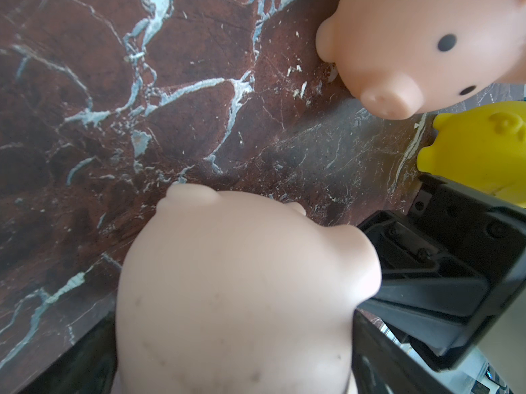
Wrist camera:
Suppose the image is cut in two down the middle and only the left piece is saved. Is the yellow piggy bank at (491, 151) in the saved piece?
no
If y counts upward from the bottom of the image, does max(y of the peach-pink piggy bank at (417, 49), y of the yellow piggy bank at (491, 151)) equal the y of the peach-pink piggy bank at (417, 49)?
yes
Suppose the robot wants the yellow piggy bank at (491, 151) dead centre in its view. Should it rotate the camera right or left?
right
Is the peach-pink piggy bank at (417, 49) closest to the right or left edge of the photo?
right
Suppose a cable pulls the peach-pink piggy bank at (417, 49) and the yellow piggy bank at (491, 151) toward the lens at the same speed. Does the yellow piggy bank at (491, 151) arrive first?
no
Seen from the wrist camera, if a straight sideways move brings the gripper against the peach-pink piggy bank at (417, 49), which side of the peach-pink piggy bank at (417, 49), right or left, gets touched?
left
